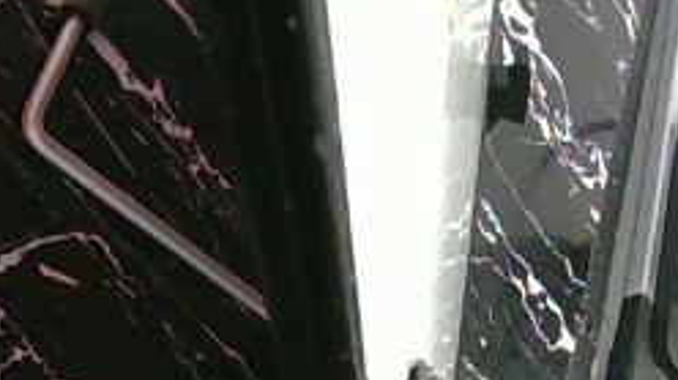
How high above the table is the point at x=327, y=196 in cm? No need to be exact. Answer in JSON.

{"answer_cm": 17}

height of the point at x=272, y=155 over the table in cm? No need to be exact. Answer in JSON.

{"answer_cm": 17}

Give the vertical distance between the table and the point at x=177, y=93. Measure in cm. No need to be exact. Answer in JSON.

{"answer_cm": 0}

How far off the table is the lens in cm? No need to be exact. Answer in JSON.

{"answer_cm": 21}

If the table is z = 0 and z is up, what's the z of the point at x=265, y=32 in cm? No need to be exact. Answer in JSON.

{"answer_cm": 18}

